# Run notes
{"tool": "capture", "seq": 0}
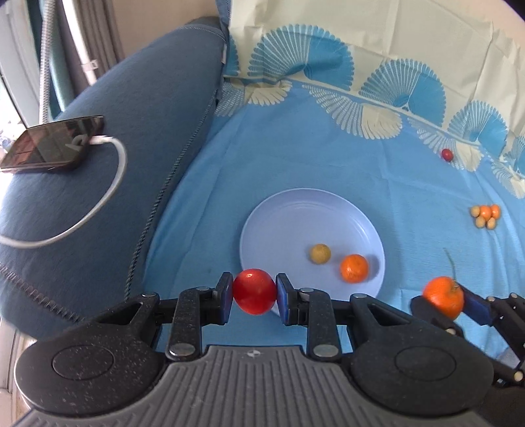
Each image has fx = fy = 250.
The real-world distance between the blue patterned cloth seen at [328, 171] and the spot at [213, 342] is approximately 33.2cm.
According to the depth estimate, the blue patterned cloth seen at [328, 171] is 41.5cm from the camera.
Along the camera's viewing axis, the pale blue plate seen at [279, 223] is 34.1cm out.
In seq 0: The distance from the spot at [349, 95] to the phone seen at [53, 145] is 61.3cm.
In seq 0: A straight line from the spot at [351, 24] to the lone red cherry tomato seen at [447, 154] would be 39.1cm long.
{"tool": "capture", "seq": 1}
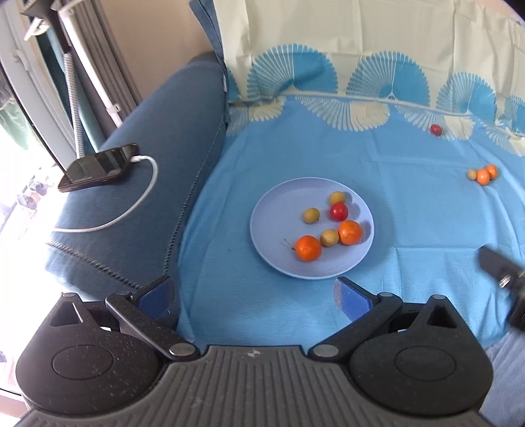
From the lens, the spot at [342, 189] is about 41.6cm away.
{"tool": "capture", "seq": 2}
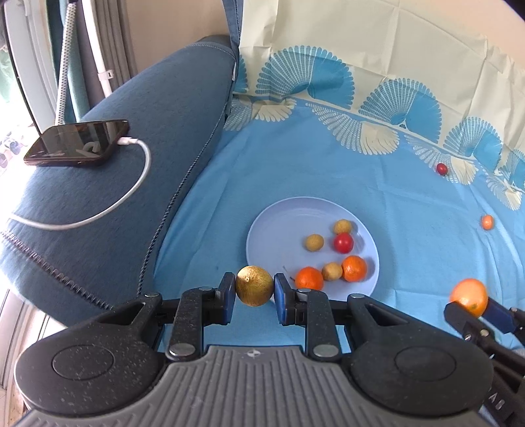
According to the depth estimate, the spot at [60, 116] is 47.0cm from the camera.
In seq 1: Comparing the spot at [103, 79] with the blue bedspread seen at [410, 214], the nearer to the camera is the blue bedspread seen at [410, 214].
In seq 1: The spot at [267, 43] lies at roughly 54.2cm from the camera.
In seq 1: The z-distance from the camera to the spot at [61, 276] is 22.5cm.
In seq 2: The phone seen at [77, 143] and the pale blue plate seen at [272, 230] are 29.9cm apart.
